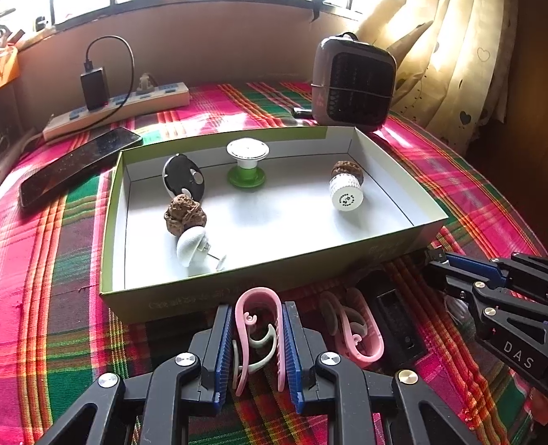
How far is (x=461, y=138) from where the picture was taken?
73.0 cm

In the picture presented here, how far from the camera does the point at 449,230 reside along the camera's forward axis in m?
0.221

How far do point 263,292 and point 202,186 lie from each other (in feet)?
0.404

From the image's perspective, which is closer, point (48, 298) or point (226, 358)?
point (226, 358)

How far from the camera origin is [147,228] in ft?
0.576

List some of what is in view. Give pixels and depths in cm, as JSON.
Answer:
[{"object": "pink clip", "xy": [255, 301], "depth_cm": 11.7}, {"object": "white cap", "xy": [345, 194], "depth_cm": 20.1}, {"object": "spool", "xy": [247, 161], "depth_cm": 19.9}, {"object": "power strip", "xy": [148, 102], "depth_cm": 33.6}, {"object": "phone", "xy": [80, 166], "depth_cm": 21.6}, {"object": "small heater", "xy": [353, 82], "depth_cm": 29.0}]

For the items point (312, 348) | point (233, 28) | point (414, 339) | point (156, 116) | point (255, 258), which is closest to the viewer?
point (312, 348)

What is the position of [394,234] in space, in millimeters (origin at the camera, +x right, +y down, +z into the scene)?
(77, 7, 152)

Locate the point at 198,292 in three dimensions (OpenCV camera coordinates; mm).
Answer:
(-38, 35, 121)

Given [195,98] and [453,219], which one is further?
[195,98]

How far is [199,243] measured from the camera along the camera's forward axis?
5.68 inches

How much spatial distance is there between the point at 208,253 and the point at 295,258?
0.066 metres

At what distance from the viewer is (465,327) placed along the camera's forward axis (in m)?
0.145

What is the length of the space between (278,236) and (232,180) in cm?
6.9

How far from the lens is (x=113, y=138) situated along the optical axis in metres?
0.261

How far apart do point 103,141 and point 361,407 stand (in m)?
0.342

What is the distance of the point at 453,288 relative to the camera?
0.131 m

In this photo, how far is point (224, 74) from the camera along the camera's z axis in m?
0.502
